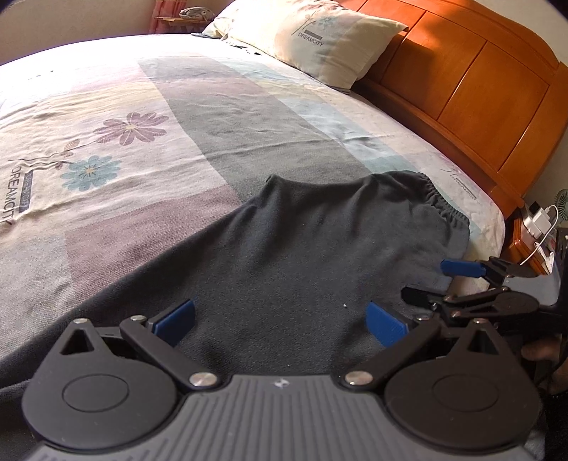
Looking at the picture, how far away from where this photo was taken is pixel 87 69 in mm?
411

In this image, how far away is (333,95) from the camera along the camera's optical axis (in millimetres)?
668

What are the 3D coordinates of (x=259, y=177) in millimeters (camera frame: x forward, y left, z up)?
(291, 25, 70)

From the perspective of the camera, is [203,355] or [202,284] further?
[202,284]

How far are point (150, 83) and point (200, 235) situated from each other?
1.374 feet

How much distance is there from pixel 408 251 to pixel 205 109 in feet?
1.179

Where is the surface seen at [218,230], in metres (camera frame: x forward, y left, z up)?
(0.210, 0.050, 0.008)

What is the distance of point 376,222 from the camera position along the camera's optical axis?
0.299m

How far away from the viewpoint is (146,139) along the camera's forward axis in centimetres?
28.4

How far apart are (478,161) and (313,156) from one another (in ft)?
2.000

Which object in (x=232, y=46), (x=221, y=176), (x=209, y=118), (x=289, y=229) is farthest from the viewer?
(x=232, y=46)

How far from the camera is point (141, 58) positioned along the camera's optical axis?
52.6 cm

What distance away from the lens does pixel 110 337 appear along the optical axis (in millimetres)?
78

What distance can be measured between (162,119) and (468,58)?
893mm

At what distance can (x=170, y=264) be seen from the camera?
0.172 metres

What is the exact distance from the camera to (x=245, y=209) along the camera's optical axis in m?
0.238

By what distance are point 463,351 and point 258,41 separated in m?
1.144

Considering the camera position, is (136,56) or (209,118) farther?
(136,56)

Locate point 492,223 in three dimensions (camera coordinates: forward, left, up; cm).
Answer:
(46.3, -48.4, 3.9)

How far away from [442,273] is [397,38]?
0.882 meters

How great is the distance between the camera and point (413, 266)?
0.879 feet

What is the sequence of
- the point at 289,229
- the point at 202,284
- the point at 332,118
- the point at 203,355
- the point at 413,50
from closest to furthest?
the point at 203,355 → the point at 202,284 → the point at 289,229 → the point at 332,118 → the point at 413,50

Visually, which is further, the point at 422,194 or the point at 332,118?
the point at 332,118
